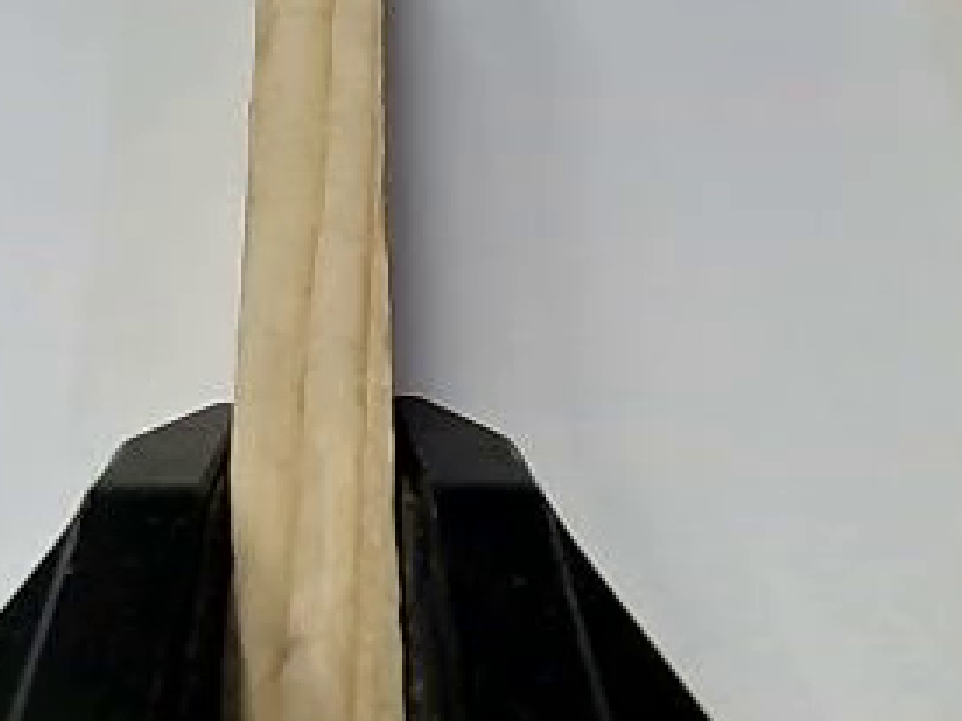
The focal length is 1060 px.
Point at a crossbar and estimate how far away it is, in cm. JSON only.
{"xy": [316, 124], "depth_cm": 9.5}
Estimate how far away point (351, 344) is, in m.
0.084
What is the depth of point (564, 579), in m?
0.069
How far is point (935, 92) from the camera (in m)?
0.137
